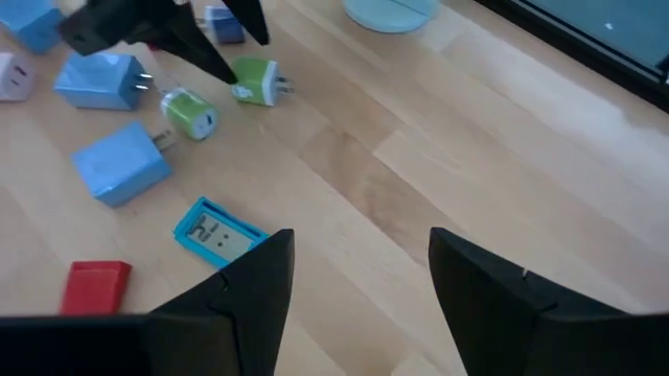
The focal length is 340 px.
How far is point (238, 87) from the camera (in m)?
0.297
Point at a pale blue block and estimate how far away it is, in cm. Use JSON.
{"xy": [121, 165], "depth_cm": 25.8}
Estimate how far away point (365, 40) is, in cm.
35.8
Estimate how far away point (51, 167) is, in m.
0.283
